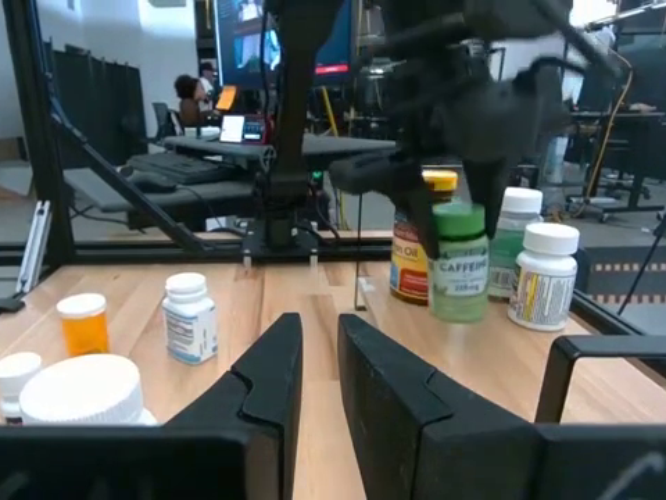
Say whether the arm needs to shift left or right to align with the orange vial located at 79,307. Left.
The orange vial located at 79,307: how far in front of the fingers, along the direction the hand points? 29.1cm.
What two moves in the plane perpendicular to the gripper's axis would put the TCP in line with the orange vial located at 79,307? Left by 20.6cm, down by 14.7cm.
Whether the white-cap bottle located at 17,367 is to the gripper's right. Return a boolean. False
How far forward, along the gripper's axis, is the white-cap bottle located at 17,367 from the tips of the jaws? 18.4cm.
